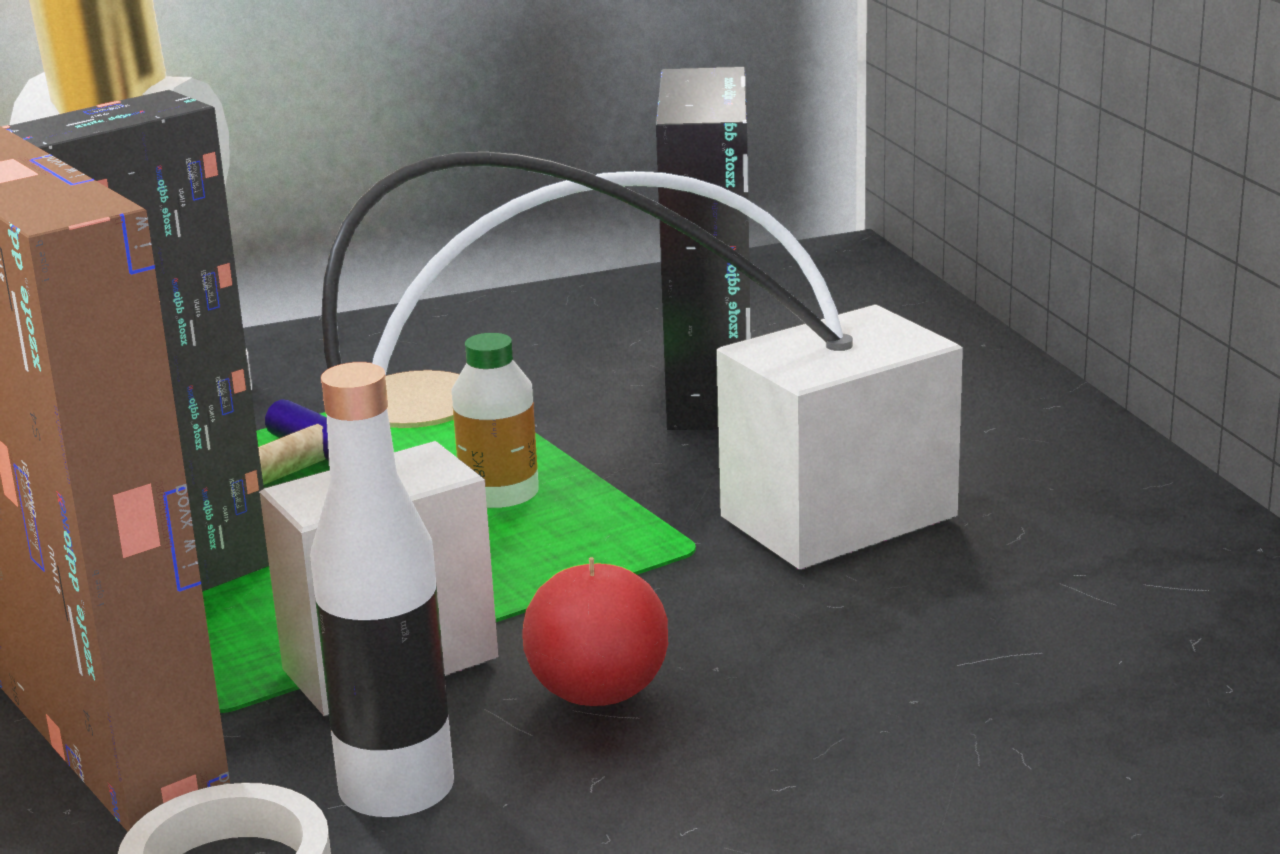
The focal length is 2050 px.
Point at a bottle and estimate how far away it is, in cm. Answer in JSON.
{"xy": [378, 612], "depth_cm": 99.0}
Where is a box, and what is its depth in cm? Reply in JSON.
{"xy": [689, 269], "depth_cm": 139.6}
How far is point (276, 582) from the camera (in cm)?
113.3
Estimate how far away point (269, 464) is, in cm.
137.3
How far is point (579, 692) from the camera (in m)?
1.097
